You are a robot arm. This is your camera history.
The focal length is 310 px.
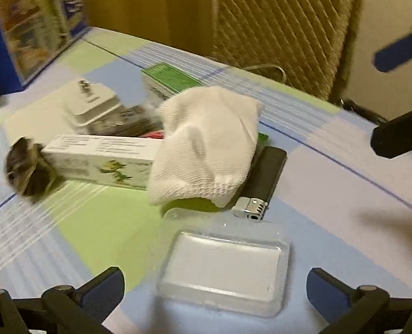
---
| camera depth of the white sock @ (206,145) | 8.8 inches |
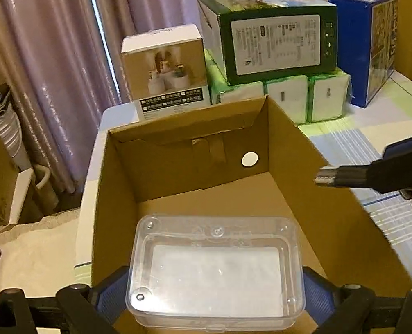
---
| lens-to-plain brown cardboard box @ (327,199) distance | 11.0 inches |
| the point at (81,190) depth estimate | 67.9 inches |
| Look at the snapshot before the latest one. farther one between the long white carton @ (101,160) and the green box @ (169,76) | The green box |
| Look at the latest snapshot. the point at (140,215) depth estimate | 16.8 inches |
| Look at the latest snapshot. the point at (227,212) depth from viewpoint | 16.2 inches |
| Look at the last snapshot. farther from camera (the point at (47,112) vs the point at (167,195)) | The point at (47,112) |
